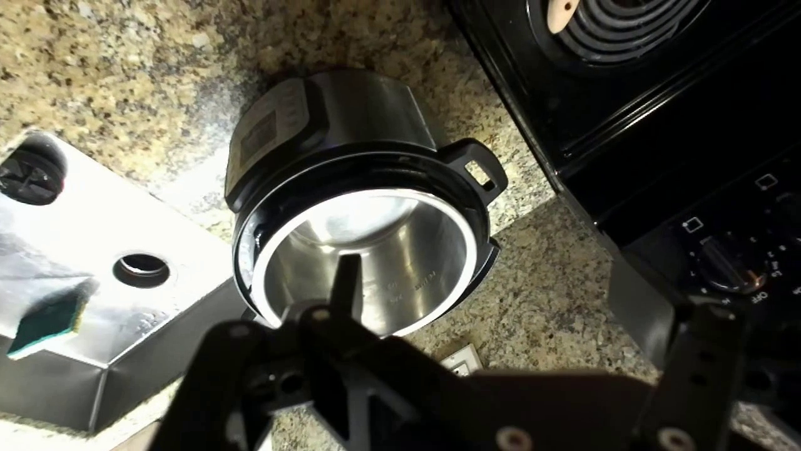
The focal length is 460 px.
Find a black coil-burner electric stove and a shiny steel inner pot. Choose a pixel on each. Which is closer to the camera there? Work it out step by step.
Black coil-burner electric stove: pixel (658, 113), depth: about 54.5 cm
Shiny steel inner pot: pixel (407, 275), depth: about 49.0 cm
Compare the depths: 49.0 < 54.5
Closer: shiny steel inner pot
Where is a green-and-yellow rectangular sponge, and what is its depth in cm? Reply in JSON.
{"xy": [49, 322], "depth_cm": 78.7}
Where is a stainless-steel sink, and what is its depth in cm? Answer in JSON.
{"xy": [156, 338], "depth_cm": 89.9}
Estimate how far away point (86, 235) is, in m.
0.730
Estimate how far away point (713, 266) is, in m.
0.411
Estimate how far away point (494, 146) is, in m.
0.611
